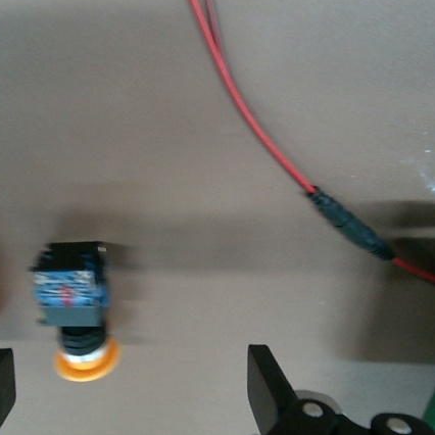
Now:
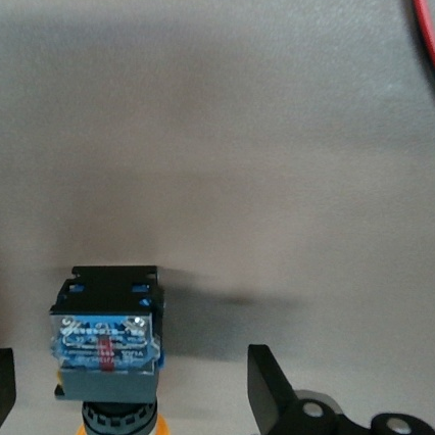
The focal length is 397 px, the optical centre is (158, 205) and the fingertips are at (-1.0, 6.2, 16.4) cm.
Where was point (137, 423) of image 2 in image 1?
[91, 340]
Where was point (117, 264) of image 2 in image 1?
[73, 241]
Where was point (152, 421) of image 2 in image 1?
[102, 339]
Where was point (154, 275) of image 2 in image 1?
[96, 247]
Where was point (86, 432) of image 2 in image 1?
[61, 347]
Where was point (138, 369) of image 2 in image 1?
[87, 304]
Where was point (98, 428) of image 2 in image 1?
[68, 343]
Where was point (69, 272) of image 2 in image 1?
[43, 246]
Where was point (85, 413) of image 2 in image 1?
[59, 334]
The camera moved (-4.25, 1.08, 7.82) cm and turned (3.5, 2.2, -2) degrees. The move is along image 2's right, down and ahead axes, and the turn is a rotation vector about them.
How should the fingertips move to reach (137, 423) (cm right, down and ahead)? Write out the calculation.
Match in image 1: (91, 340)
Lens distortion: small
Corrected for the turn = (91, 340) rotated by (-3.5, -2.2, 2) degrees = (68, 366)
Parallax in x = 68 - 137 = -69 px
Pixels from centre = 68 - 158 = -90 px
Depth = (focal length * move right - pixels from centre * move ahead) / parallax = (397 * (-4.25) - (-90) * 7.82) / (-69) = (-1687.25 - (-703.8)) / (-69) = -983.45 / (-69) = 14.3 cm
Right of the camera = (x - centre x) * depth / focal length = (137 - 158) * 14.3 / 397 = -0.8 cm
Down from the camera = (y - centre y) * depth / focal length = (423 - 205) * 14.3 / 397 = 7.9 cm
From the fingertips = (right, down, depth) - fingertips = (-0.8, 7.9, 14.3) - (-1.0, 6.2, 16.4) = (0.2, 1.7, -2.1) cm
Between the fingers? maybe
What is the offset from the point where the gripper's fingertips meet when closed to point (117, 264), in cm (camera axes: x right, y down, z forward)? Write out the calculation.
Match in image 1: (73, 241)
Lens distortion: small
Corrected for the turn = (73, 241) rotated by (-3.5, -2.2, 2) degrees = (55, 263)
Parallax in x = 55 - 117 = -62 px
Pixels from centre = 55 - 158 = -103 px
Depth = (focal length * move right - pixels from centre * move ahead) / parallax = (397 * (-4.25) - (-103) * 7.82) / (-62) = (-1687.25 - (-805.46)) / (-62) = -881.79 / (-62) = 14.2 cm
Right of the camera = (x - centre x) * depth / focal length = (117 - 158) * 14.2 / 397 = -1.5 cm
Down from the camera = (y - centre y) * depth / focal length = (264 - 205) * 14.2 / 397 = 2.1 cm
From the fingertips = (right, down, depth) - fingertips = (-1.5, 2.1, 14.2) - (-1.0, 6.2, 16.4) = (-0.5, -4.1, -2.2) cm
Between the fingers? no
